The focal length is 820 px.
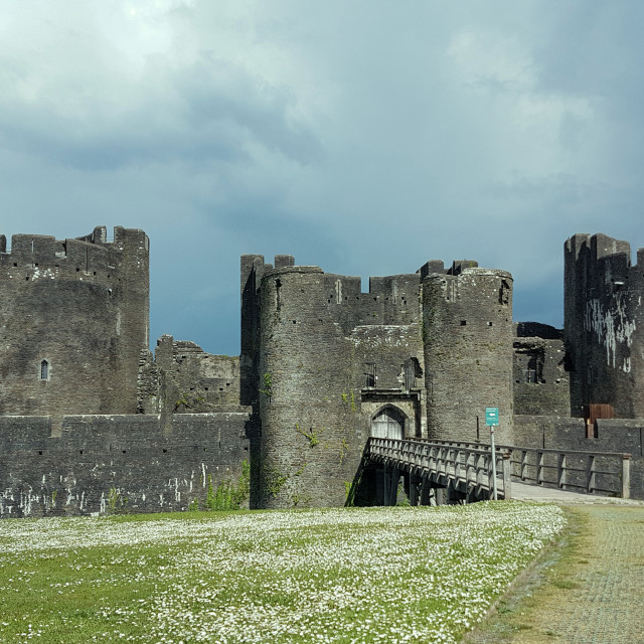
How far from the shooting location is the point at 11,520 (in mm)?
30922

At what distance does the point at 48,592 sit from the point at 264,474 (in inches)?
989

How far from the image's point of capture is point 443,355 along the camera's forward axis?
39156 mm

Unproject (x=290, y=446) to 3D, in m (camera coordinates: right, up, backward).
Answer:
(-1.45, -5.67, -37.34)

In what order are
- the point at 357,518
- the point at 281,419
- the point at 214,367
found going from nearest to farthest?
the point at 357,518, the point at 281,419, the point at 214,367

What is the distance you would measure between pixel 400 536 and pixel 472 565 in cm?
406

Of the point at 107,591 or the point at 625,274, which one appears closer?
the point at 107,591

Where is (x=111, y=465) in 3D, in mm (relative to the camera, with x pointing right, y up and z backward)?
(-9515, -6472, -36969)

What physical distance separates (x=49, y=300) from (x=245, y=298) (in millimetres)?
11327

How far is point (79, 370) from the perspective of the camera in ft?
135

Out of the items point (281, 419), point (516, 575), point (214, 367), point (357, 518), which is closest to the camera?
point (516, 575)

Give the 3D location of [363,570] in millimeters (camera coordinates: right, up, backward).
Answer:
(641, -3807, -12570)

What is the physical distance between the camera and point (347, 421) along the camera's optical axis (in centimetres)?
3841

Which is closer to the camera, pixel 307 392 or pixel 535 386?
pixel 307 392

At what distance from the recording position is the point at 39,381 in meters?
40.3

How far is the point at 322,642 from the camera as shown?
28.7 ft

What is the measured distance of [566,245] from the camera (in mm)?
50438

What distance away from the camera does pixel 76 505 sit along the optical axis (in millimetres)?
36312

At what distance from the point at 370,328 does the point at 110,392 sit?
13951 mm

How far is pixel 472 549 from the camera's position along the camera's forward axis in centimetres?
1370

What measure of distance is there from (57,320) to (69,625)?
32297mm

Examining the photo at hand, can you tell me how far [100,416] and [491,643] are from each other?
31.2 metres
